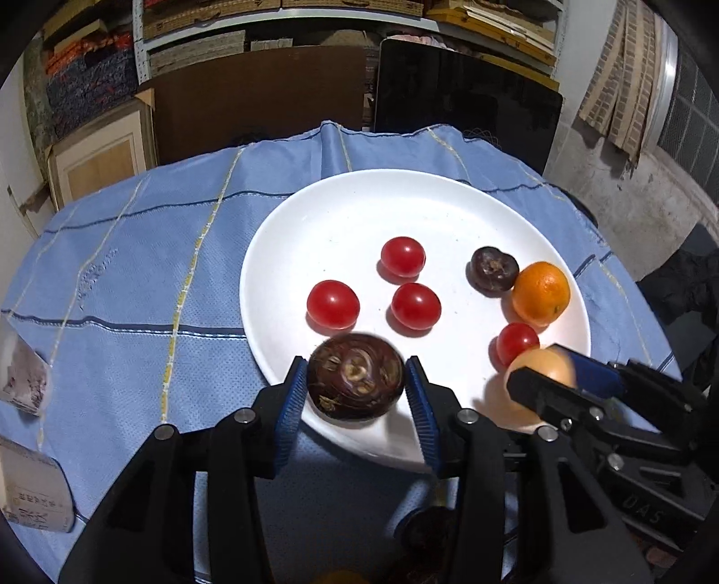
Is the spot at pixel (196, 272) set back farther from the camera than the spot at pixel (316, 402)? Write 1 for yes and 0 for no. 1
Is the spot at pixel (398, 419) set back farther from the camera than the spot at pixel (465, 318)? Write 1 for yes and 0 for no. 0
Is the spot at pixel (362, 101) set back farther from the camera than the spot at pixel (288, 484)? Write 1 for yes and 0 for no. 1
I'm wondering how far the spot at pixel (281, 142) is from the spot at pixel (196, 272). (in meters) 0.261 metres
